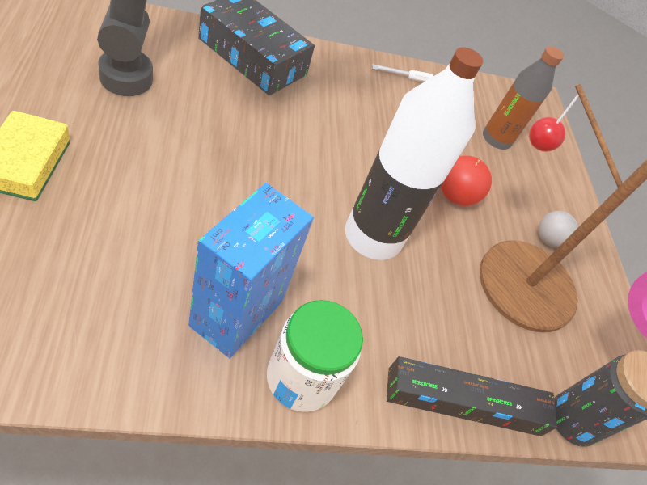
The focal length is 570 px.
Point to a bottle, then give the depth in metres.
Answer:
(522, 100), 0.921 metres

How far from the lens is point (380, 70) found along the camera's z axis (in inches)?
40.93

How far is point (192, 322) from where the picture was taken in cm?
66.2

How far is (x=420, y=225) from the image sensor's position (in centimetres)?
85.6

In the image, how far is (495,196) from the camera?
3.057 feet

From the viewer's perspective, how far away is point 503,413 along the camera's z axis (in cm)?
66.8

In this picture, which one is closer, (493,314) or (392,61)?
(493,314)

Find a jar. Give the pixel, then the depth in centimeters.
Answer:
[314,355], 56.2 centimeters

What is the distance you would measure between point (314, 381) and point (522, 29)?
2387 mm

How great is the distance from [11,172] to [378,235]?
462 mm

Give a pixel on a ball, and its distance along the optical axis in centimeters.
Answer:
(556, 228), 85.6 centimeters

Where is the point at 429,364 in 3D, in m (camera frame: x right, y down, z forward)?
(0.126, 0.145, 0.681)

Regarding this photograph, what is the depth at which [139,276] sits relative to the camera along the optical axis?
2.291 feet

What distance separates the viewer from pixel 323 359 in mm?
562

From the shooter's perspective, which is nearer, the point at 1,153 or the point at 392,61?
the point at 1,153

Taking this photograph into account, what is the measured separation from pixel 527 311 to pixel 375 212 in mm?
262

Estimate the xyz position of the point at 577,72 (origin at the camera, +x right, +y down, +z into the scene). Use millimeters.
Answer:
(1068, -717, 2419)

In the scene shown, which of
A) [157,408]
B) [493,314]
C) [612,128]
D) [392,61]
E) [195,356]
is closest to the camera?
[157,408]

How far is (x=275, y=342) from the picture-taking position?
69.2 centimetres

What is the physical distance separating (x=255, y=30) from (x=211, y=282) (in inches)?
20.51
